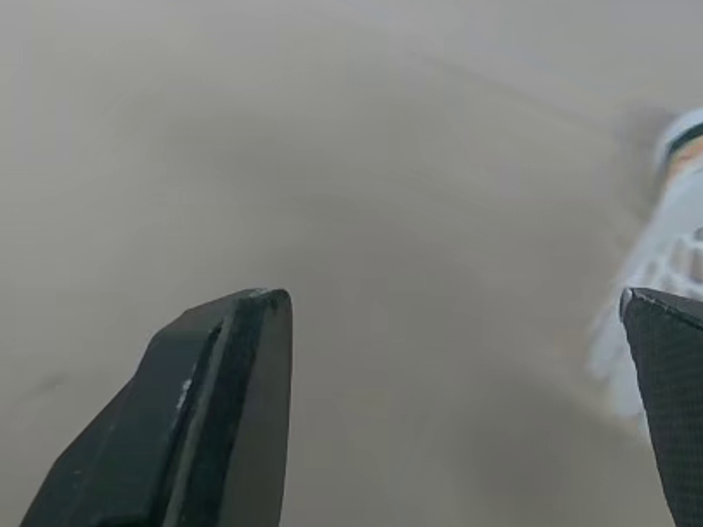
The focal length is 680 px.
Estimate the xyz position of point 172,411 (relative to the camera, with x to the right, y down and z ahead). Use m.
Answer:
(-0.017, 0.014, 0.065)

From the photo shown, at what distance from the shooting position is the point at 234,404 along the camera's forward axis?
0.068 metres

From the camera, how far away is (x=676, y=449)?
8.3cm

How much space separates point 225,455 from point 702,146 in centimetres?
14.2

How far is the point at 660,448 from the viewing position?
3.42 inches

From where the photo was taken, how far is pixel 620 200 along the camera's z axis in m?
0.164

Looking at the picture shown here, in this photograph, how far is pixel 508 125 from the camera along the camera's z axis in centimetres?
17.8

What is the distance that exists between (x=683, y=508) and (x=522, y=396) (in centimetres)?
4.3

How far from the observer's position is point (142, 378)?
0.227 ft

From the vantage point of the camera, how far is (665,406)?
3.39 inches

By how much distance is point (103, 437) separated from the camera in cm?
6.3

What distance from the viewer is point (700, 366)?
0.250 ft

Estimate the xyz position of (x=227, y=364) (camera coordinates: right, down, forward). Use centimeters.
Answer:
(-1.3, 1.1, 7.2)

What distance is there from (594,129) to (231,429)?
14.4 centimetres

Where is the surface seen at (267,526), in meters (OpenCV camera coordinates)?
(-0.009, 0.029, 0.075)
